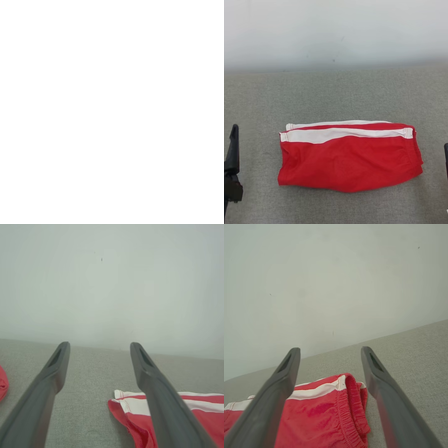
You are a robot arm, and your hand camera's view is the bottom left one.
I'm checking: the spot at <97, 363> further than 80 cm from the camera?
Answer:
no
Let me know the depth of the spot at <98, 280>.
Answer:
about 52.4 cm
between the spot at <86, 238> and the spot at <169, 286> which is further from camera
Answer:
the spot at <169, 286>
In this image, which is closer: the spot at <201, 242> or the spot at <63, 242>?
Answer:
the spot at <63, 242>
